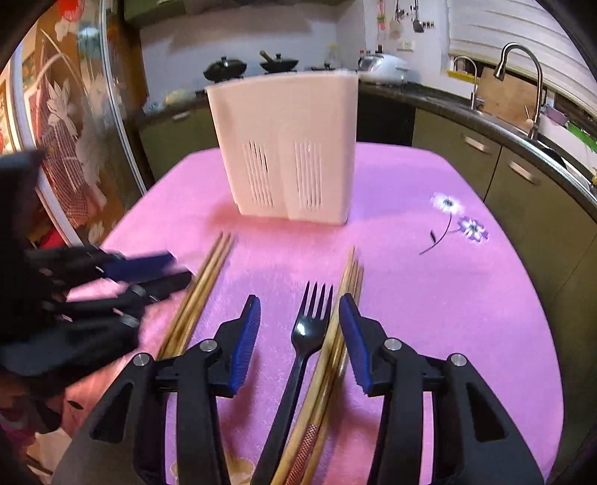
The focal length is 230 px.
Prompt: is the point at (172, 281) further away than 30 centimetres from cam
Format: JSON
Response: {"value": false}

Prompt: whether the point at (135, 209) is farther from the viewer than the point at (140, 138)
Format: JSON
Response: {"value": false}

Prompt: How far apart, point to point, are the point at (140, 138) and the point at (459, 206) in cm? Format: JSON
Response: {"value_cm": 165.2}

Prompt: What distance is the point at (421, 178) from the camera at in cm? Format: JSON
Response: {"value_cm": 32.5}

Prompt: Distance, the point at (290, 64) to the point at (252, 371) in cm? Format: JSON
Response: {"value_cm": 186.2}

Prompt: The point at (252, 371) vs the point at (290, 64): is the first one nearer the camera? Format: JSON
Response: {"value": true}

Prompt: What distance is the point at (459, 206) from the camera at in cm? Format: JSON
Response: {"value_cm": 26.6}

